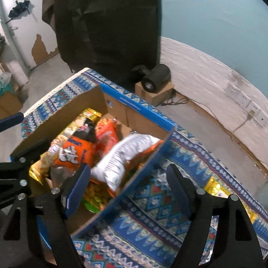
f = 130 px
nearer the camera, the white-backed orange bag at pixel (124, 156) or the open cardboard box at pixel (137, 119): white-backed orange bag
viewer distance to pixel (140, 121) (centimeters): 28.9
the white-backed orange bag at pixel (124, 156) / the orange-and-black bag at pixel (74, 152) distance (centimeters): 9.3
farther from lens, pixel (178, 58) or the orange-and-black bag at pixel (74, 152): pixel (178, 58)
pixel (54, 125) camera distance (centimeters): 26.2
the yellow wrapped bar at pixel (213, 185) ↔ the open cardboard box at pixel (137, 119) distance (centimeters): 24.2
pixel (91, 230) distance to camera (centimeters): 20.8
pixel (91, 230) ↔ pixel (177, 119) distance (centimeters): 78.1
